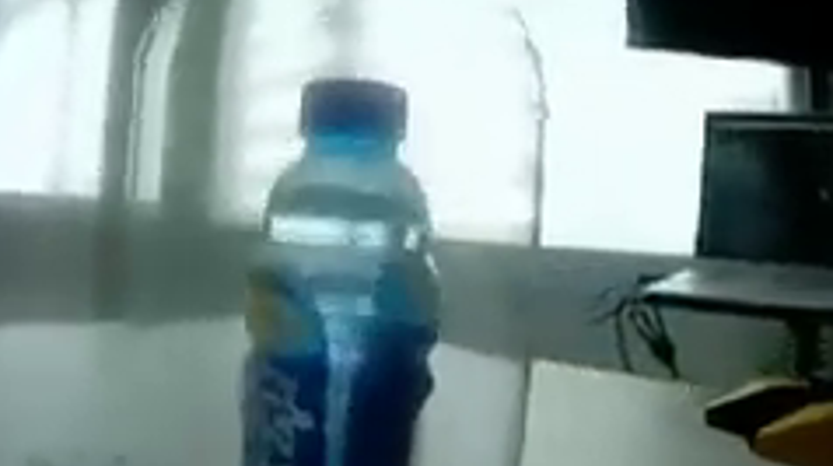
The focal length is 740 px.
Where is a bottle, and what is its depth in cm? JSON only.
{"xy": [344, 296], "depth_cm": 24.5}
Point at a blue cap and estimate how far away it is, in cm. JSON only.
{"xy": [337, 103], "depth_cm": 25.6}
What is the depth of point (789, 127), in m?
0.938
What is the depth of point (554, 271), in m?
1.506
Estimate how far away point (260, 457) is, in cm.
26.4
